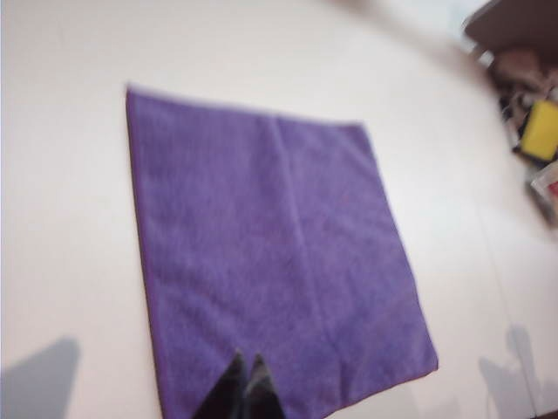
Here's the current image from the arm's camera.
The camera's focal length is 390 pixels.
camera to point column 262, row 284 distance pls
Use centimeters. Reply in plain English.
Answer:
From the lens, point column 262, row 284 is about 32.7 cm away.
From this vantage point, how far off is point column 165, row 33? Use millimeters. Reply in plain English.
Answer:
The range from the camera to point column 165, row 33 is 375 mm.
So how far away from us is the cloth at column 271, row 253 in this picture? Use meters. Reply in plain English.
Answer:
The cloth at column 271, row 253 sits 0.344 m from the camera.
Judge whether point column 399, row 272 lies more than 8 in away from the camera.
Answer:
yes
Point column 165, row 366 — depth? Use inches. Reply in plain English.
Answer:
Point column 165, row 366 sits 10.2 in from the camera.
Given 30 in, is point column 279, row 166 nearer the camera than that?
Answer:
yes
